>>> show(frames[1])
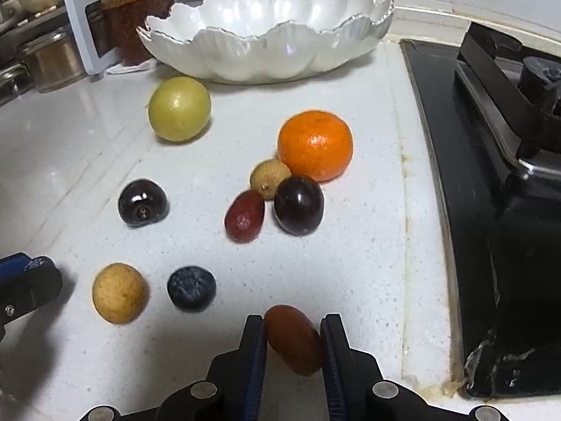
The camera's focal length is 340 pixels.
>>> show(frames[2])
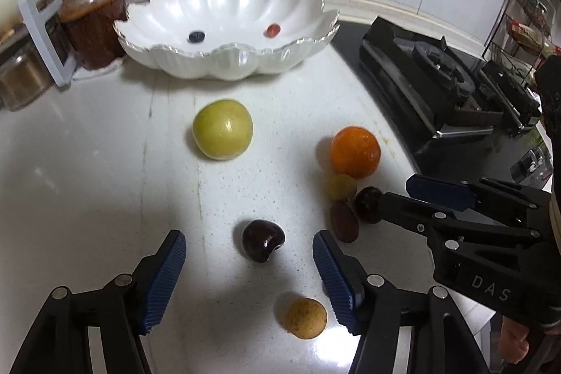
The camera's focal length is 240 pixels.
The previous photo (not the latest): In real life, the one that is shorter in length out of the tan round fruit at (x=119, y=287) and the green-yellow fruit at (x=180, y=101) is the tan round fruit.
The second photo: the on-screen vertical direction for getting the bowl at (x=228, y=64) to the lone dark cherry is down
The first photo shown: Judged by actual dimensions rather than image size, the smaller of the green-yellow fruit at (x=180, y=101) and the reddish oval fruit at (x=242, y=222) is the reddish oval fruit.
